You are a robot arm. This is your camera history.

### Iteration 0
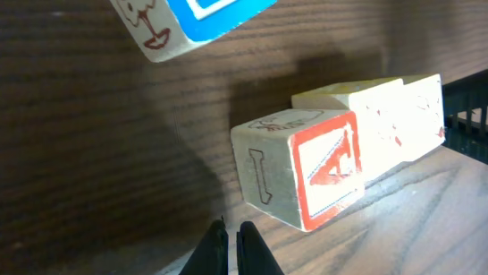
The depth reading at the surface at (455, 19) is 19.5 cm.
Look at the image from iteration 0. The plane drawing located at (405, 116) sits 11.0 cm from the camera.

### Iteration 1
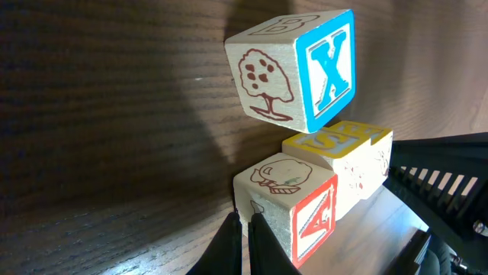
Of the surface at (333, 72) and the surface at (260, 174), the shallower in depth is the surface at (333, 72).
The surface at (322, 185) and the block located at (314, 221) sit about 1.4 cm from each other.
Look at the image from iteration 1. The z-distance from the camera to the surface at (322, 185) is 9.3 cm.
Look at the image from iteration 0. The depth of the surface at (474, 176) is 23.4 cm.

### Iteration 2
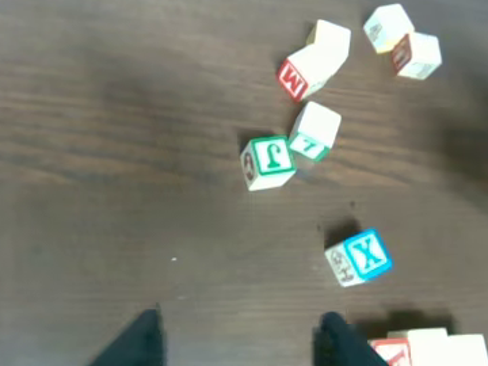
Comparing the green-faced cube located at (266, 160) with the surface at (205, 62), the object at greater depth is the surface at (205, 62).
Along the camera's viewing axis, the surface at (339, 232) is 34.8 cm out.
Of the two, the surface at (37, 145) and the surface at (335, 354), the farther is the surface at (37, 145).
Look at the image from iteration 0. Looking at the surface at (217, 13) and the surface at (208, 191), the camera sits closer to the surface at (217, 13).
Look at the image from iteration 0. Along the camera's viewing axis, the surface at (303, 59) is 12.0 cm out.

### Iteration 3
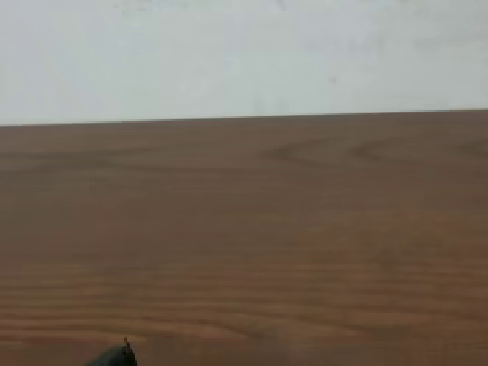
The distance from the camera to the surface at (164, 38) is 58.2 cm.
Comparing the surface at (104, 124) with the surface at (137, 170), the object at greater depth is the surface at (104, 124).
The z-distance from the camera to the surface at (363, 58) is 56.4 cm.
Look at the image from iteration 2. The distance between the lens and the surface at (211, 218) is 32.5 cm.
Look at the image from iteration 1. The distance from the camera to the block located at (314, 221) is 9.4 cm.
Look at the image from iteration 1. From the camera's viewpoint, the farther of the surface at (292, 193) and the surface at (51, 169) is the surface at (292, 193).
